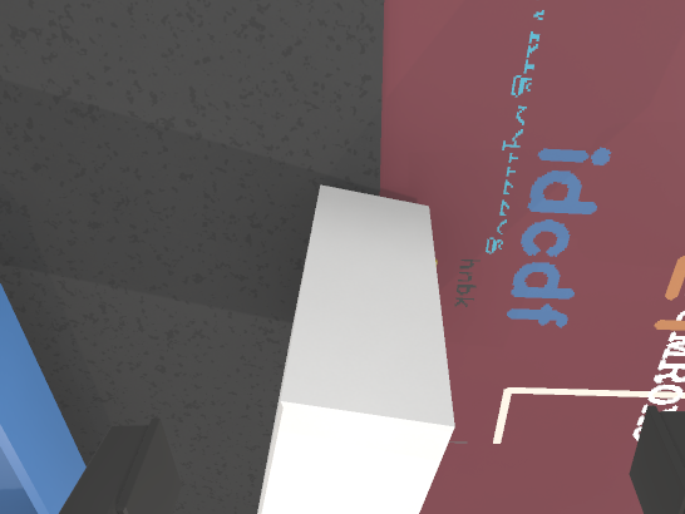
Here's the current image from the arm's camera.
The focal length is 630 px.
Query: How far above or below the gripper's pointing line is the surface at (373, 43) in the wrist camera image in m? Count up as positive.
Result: 0.037
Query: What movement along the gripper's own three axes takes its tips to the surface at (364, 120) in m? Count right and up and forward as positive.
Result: [-0.010, 0.013, 0.109]
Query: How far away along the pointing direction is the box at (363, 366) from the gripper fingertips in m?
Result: 0.030
